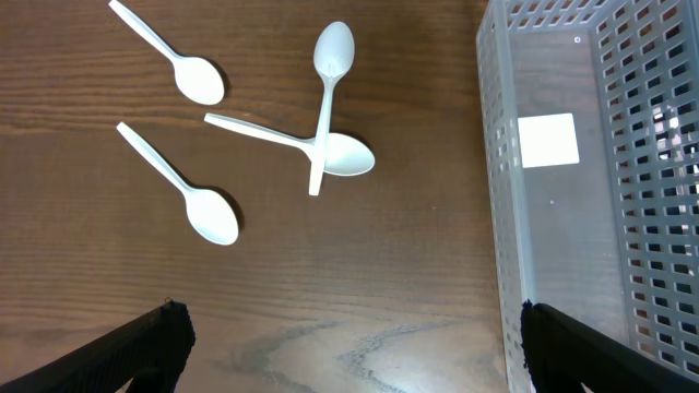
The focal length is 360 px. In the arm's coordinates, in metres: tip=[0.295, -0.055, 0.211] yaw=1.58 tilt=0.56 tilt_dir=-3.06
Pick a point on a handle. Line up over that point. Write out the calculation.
Handle: pixel (144, 149)
Going straight down, the gripper lands at: (362, 260)
Gap right in the picture ~ -0.208 m
Gap up in the picture ~ 0.103 m
Picture right, in the arm's axes = (cos(yaw), sin(yaw)) = (cos(1.58), sin(1.58)) = (-0.009, 1.000)
Picture up, in the arm's axes = (-sin(yaw), cos(yaw)) = (-1.000, -0.009)
Move = gap right * picture right + gap up * picture up = -0.208 * (-0.009, 1.000) + 0.103 * (-1.000, -0.009) = (-0.101, -0.209) m
Target = tip + move = (0.295, -0.055) + (-0.101, -0.209) = (0.194, -0.264) m
Distance to move = sqrt((-0.101)**2 + (-0.209)**2) = 0.232 m
Lined up already (within 0.02 m)? 0.232 >= 0.02, so no
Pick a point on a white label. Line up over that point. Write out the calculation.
White label: pixel (547, 131)
Going straight down, the gripper lands at: (362, 260)
Gap right in the picture ~ 0.164 m
Gap up in the picture ~ 0.114 m
Picture right, in the arm's axes = (cos(yaw), sin(yaw)) = (cos(1.58), sin(1.58)) = (-0.009, 1.000)
Picture up, in the arm's axes = (-sin(yaw), cos(yaw)) = (-1.000, -0.009)
Move = gap right * picture right + gap up * picture up = 0.164 * (-0.009, 1.000) + 0.114 * (-1.000, -0.009) = (-0.115, 0.163) m
Target = tip + move = (0.295, -0.055) + (-0.115, 0.163) = (0.180, 0.108) m
Distance to move = sqrt((-0.115)**2 + 0.163**2) = 0.199 m
Lined up already (within 0.02 m)? 0.199 >= 0.02, so no
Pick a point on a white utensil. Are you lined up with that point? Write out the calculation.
White utensil: pixel (210, 212)
Going straight down, the gripper lands at: (362, 260)
Gap right in the picture ~ -0.138 m
Gap up in the picture ~ 0.042 m
Picture right, in the arm's axes = (cos(yaw), sin(yaw)) = (cos(1.58), sin(1.58)) = (-0.009, 1.000)
Picture up, in the arm's axes = (-sin(yaw), cos(yaw)) = (-1.000, -0.009)
Move = gap right * picture right + gap up * picture up = -0.138 * (-0.009, 1.000) + 0.042 * (-1.000, -0.009) = (-0.041, -0.138) m
Target = tip + move = (0.295, -0.055) + (-0.041, -0.138) = (0.254, -0.193) m
Distance to move = sqrt((-0.041)**2 + (-0.138)**2) = 0.144 m
Lined up (within 0.02 m)? 0.144 >= 0.02, so no
